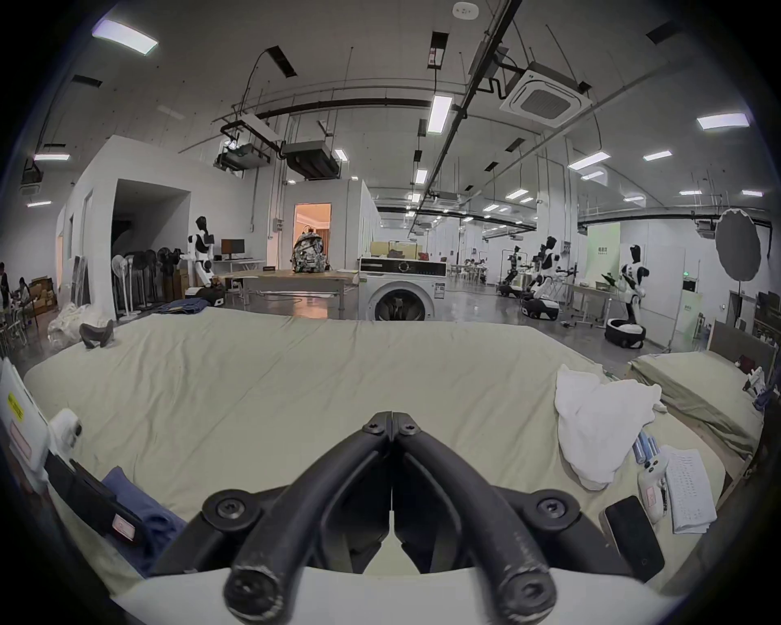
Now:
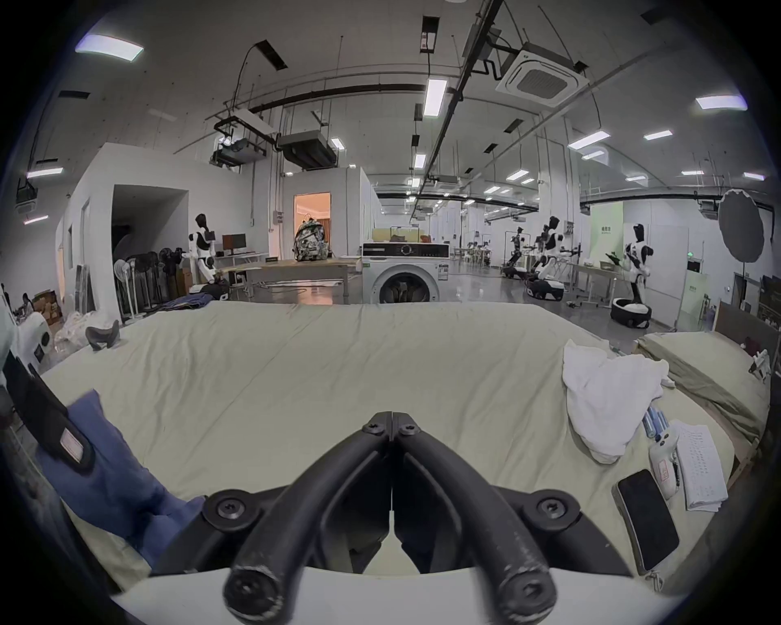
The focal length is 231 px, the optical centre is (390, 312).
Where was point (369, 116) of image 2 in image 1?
[374, 130]
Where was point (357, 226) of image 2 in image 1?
[356, 238]
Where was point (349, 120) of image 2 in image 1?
[354, 132]
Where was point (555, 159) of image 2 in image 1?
[554, 179]
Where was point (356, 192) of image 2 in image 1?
[357, 204]
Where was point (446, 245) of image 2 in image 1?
[443, 263]
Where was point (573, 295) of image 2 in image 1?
[568, 315]
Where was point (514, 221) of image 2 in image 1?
[511, 239]
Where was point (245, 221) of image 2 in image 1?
[245, 227]
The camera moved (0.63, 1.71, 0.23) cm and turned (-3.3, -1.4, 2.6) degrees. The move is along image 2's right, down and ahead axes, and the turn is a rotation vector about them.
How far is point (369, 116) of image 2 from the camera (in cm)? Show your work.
In image 1: (374, 130)
Lens distortion: too large to triangulate
Depth ≈ 552.3 cm
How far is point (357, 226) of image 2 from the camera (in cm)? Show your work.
In image 1: (356, 238)
Lens distortion: small
With the camera's turn undone = (356, 238) rotated by (3.3, 1.4, -2.6) degrees = (357, 225)
Parallax in y = 225 - 226 = -1 px, too small to triangulate
Depth ≈ 610.6 cm
